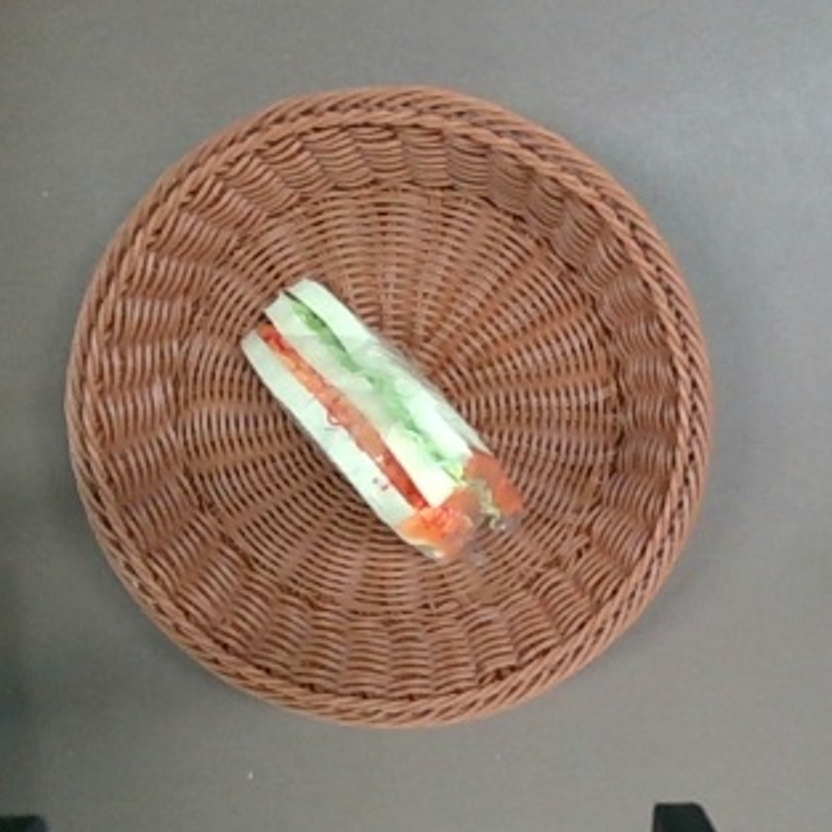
Would a sleeve tailored to the basket near column 482, row 245 be too loose on the sandwich?
yes
Is this statement false or true: the sandwich is smaller than the basket near column 482, row 245 in real life?
true
